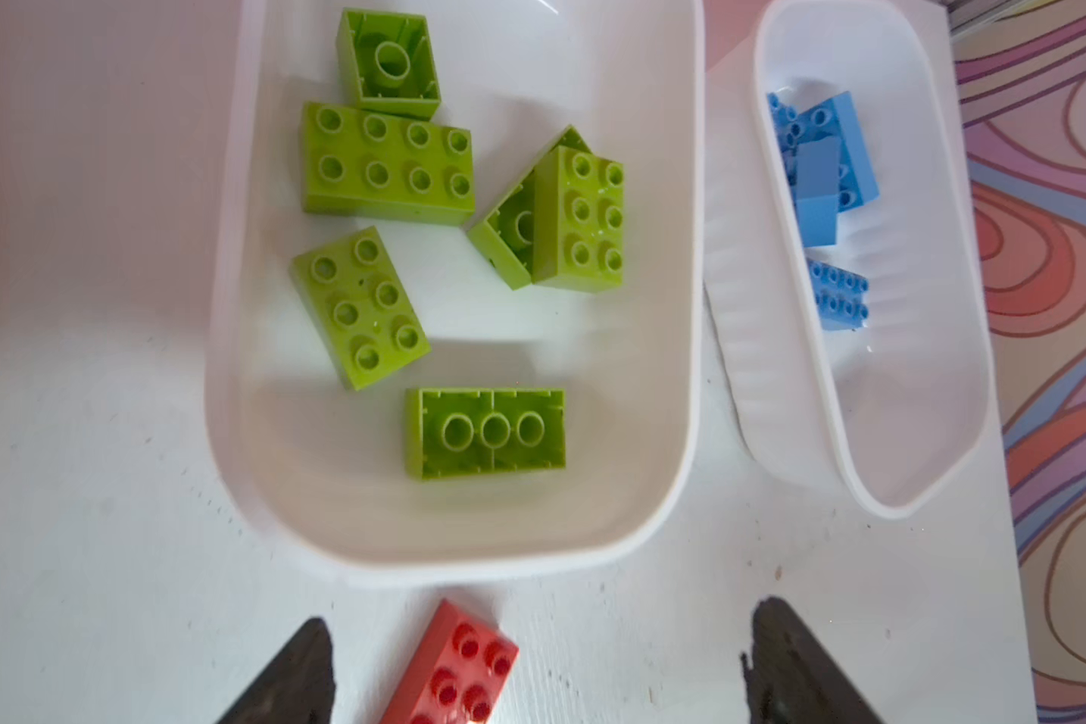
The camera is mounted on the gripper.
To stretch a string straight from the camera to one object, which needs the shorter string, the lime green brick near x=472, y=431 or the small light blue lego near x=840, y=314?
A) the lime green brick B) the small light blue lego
A
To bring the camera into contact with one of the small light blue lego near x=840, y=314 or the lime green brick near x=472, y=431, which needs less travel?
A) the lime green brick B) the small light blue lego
A
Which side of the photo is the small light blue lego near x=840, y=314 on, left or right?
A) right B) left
A
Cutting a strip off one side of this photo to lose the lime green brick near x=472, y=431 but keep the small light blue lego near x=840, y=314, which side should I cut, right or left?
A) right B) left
B
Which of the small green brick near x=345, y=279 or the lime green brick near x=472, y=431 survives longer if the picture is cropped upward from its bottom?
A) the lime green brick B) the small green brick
B
